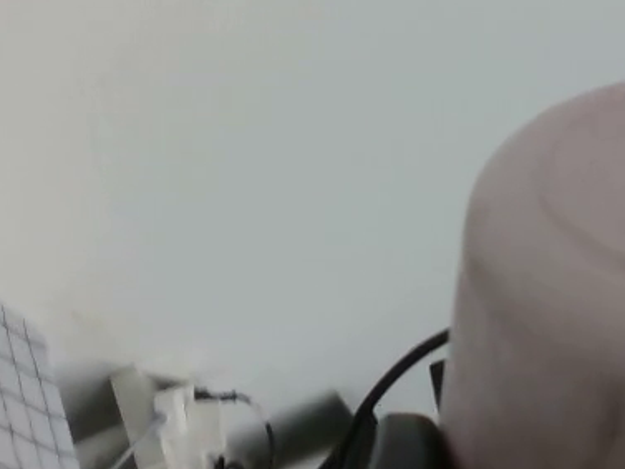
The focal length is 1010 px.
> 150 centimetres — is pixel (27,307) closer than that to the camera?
Yes.
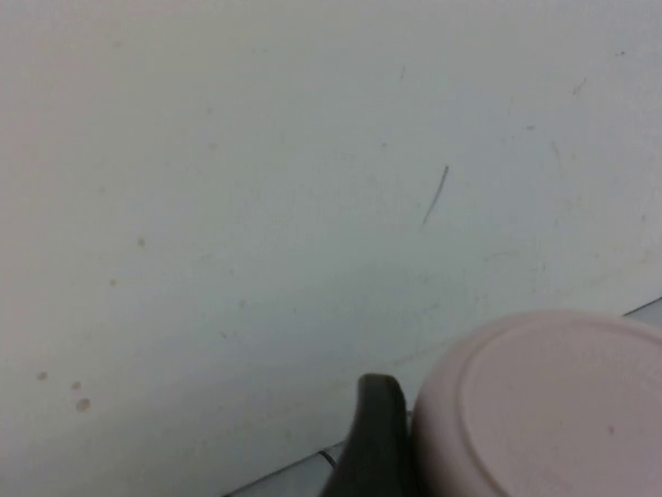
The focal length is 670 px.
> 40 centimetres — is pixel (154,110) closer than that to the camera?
Yes.
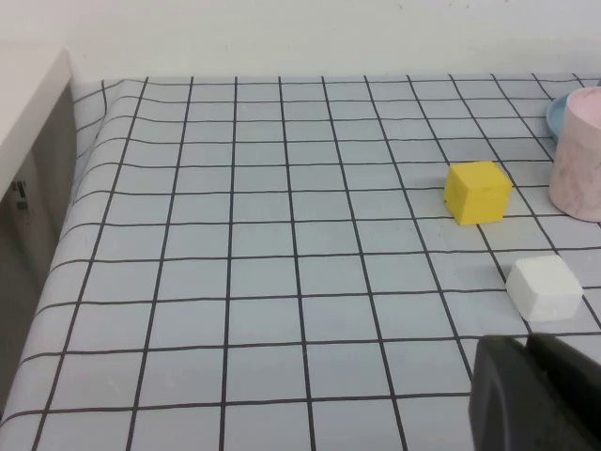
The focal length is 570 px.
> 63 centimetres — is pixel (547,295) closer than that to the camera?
Yes.
